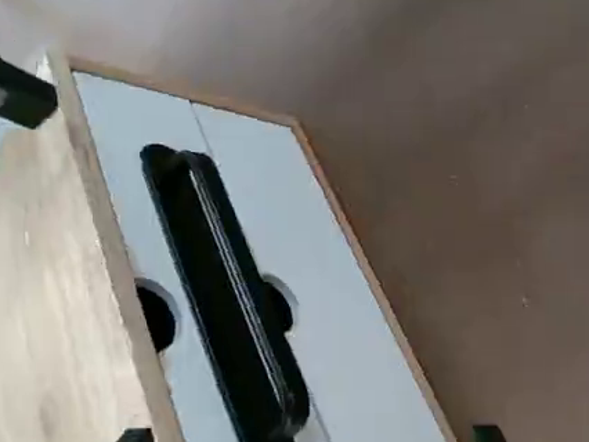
Q1. depth from camera for the spot at x=497, y=278
Answer in millimeters. A rough figure will do. Just the number.
A1. 339

Q2. Give me the range from the camera to the spot at x=444, y=138. Answer in millimeters. A rough figure will do. Just the number.
A2. 374

Q3. The spot at x=549, y=265 is how far from the camera? Answer in millimeters. A rough figure will do. Just the number.
A3. 316

Q4. The spot at x=162, y=437 vs the spot at x=214, y=152: is the first one farther from the camera?
A4. No

Q5. How far into the scene is the spot at x=282, y=402, counting from the camera? Answer in millimeters. A rough figure will do. Just the number.
A5. 244

Q6. Guess how far the spot at x=350, y=231 is from the lens. Answer in millimeters. A rough figure will do. Just the number.
A6. 421

Q7. What is the true 3D distance from the spot at x=282, y=402 to the spot at x=350, y=231? Answer in millimeters. A rough figure will do. Just the number.
A7. 199

Q8. Please compute the straight-line distance between the spot at x=214, y=152 and the spot at x=497, y=278. Answer in millimeters. A rough figure will do. Just the number.
A8. 208

